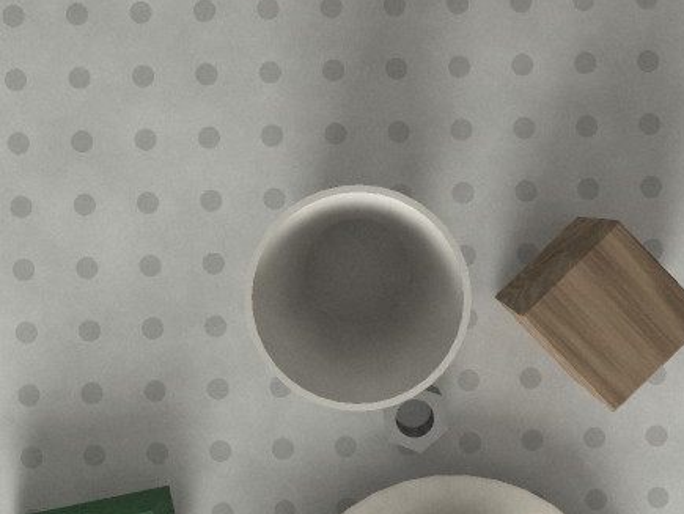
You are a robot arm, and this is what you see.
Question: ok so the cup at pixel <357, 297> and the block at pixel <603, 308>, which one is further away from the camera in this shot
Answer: The cup

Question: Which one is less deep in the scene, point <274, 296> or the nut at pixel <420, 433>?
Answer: Point <274, 296>

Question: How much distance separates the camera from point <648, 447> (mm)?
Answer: About 401 millimeters

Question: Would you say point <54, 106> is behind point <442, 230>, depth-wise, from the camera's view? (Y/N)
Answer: Y

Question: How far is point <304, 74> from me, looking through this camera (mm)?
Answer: About 388 millimeters

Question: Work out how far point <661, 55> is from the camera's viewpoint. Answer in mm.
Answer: About 383 millimeters

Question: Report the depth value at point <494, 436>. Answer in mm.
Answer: About 402 millimeters

